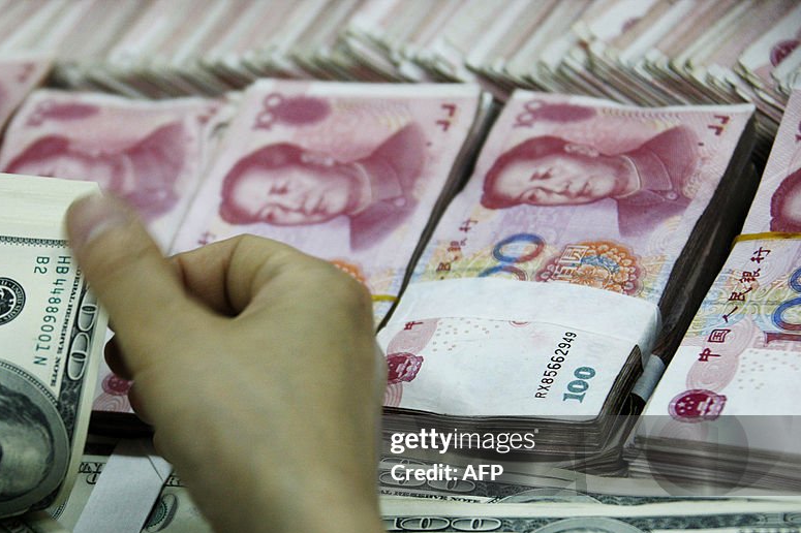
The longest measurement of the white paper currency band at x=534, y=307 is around 72 millimetres.
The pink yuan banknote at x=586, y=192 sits 483 millimetres from the camera.
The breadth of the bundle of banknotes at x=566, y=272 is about 76 millimetres.
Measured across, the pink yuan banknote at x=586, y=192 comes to 63 millimetres.
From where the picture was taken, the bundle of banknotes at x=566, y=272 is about 459 millimetres away.
